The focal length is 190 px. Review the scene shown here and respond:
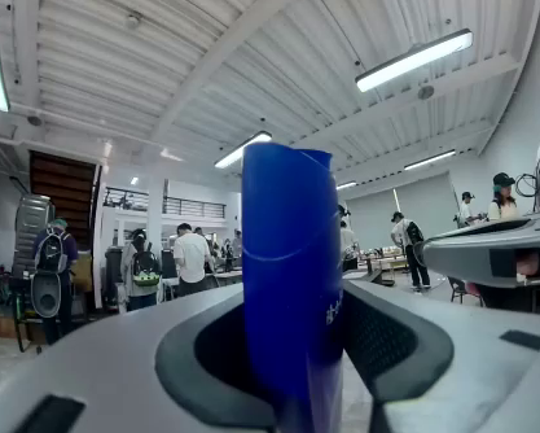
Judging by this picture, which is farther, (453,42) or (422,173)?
(422,173)

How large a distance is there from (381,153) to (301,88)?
106.91 inches

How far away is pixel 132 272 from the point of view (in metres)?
2.204

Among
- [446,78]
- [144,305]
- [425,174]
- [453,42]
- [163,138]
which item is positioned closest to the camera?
[453,42]

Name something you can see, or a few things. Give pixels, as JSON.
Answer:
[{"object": "bottle", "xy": [290, 283]}]

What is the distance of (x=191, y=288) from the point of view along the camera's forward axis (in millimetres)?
2401

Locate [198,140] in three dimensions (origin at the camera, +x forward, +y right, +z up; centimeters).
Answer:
(292.7, -116.9, 117.5)

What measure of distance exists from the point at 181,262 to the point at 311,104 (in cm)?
255.0

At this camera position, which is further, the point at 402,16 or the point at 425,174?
the point at 425,174

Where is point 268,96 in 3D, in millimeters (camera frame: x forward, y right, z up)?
(2044, -52, 1412)

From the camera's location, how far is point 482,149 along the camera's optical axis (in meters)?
2.490

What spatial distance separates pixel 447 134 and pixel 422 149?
0.610m

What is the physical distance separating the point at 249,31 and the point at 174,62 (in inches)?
34.76

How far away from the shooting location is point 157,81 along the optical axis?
1688 millimetres

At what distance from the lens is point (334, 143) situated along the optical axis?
3.175 meters

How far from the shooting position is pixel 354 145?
3.285 m

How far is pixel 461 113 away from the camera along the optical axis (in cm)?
202.9

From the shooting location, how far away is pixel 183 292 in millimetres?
2424
